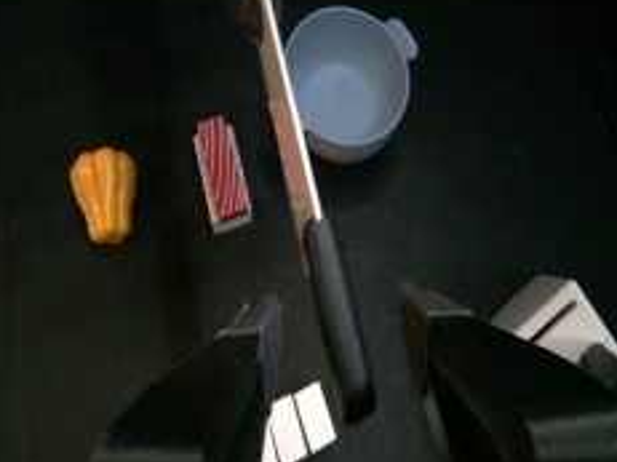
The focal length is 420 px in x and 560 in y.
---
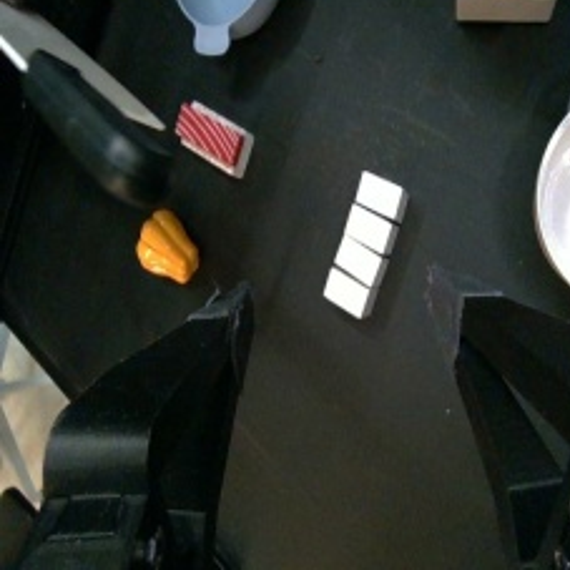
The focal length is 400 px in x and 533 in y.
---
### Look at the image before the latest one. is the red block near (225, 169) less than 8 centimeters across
yes

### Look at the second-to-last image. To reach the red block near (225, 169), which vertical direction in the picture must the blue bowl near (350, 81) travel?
down

